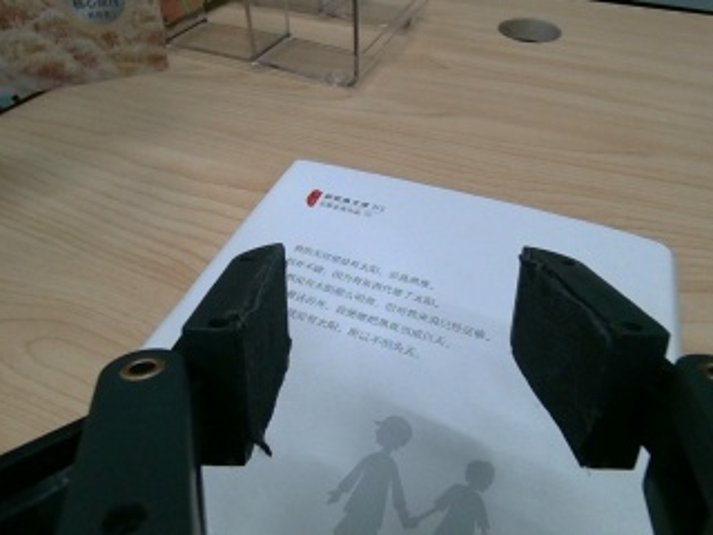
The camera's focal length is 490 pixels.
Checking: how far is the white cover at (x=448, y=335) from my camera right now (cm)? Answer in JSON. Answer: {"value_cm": 14.1}
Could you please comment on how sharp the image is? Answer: The image is somewhat soft and grainy, so the small print is hard to read.
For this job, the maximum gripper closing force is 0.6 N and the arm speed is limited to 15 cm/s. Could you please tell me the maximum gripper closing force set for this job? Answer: 0.6 N
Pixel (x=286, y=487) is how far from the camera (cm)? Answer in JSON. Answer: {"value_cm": 11.4}
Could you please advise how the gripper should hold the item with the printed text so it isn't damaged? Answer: Gently, by its edges, without creasing it.
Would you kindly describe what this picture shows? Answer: Two dark gripper fingers are positioned over a white book with Chinese text and grey silhouettes of two figures holding hands, on a light wood-grain table with a clear plastic stand behind it.
